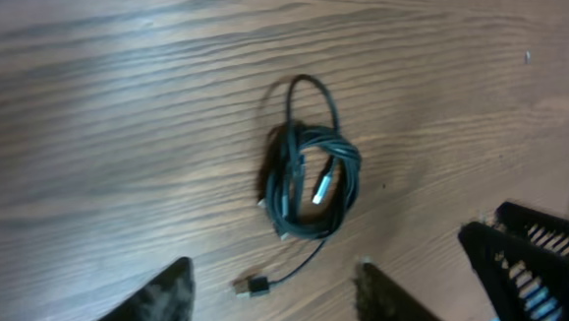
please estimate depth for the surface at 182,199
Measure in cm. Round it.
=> 24 cm
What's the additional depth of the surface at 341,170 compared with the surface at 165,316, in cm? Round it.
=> 24 cm
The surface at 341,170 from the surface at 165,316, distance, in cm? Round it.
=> 26 cm
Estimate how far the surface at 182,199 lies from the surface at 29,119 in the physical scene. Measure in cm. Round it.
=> 11 cm
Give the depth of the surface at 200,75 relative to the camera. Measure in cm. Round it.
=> 23 cm
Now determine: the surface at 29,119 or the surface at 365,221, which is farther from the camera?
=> the surface at 365,221
